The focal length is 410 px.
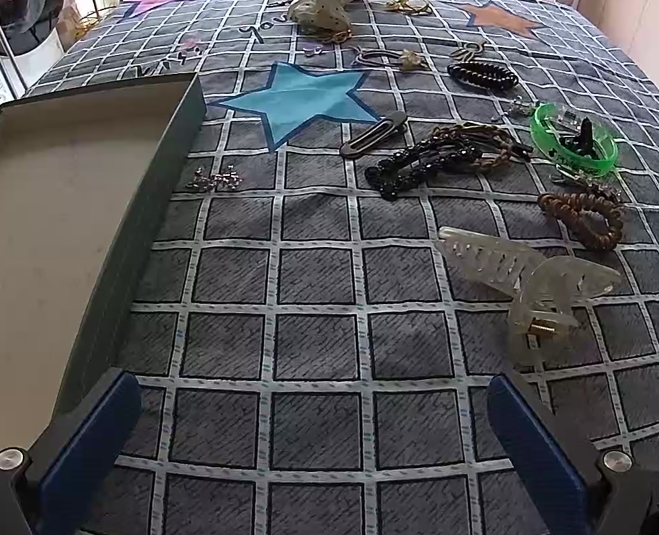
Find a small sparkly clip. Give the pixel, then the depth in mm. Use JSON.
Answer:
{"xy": [216, 179], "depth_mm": 244}

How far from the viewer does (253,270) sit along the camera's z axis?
0.208 metres

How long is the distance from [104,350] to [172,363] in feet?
0.106

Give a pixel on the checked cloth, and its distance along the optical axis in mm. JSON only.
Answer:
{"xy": [307, 397], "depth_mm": 170}

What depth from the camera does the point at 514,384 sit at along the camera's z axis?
9.6 cm

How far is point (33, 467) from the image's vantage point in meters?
0.060

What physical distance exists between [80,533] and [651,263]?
1.134ft

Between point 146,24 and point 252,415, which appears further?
point 146,24

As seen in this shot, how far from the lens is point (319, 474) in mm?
151

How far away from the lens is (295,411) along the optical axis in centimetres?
16.6

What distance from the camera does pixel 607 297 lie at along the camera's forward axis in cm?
19.8

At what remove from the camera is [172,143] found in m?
0.231

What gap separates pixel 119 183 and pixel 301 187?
120 millimetres

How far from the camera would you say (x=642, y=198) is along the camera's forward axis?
24.6 centimetres

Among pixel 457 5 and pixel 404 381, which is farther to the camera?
pixel 457 5

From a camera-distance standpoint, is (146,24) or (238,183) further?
(146,24)

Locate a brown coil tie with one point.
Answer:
(582, 213)

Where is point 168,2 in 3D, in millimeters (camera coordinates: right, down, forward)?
(-229, -383, 478)

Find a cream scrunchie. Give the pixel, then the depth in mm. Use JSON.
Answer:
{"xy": [324, 1], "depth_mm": 356}

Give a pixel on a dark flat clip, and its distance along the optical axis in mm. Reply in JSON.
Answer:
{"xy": [374, 135], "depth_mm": 270}

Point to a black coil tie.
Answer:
(481,75)

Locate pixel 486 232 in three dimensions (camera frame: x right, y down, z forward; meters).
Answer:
(0.089, -0.019, 0.223)

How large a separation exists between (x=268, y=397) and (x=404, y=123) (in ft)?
0.684
